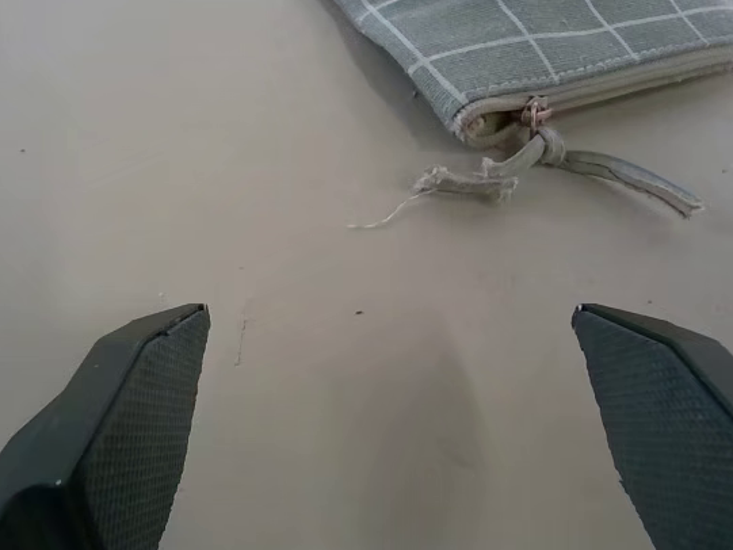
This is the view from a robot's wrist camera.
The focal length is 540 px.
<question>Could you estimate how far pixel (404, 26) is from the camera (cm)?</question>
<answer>16.7 centimeters</answer>
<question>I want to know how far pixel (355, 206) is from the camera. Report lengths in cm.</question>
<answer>14.5 centimeters</answer>
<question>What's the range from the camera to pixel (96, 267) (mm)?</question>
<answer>119 millimeters</answer>
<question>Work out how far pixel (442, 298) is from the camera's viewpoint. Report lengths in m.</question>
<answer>0.135 meters</answer>
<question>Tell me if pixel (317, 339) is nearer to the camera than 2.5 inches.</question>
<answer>no</answer>
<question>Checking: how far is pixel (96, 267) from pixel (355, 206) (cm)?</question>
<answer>6.6 centimeters</answer>
